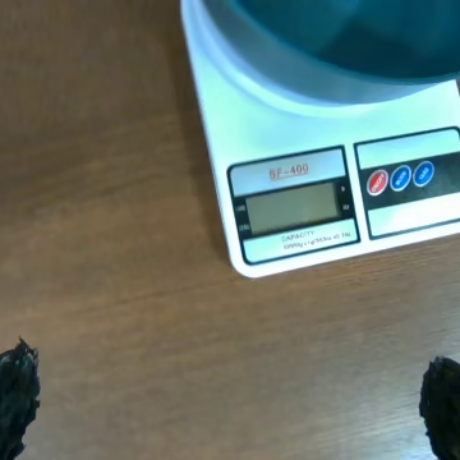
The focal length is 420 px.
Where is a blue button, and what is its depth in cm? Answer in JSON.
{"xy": [424, 171], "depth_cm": 23.9}
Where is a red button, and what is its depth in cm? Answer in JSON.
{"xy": [377, 183], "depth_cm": 23.6}
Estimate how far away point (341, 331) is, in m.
0.245
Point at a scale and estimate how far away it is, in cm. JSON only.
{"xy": [345, 176], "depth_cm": 23.3}
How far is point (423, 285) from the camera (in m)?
0.253
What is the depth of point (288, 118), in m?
0.229
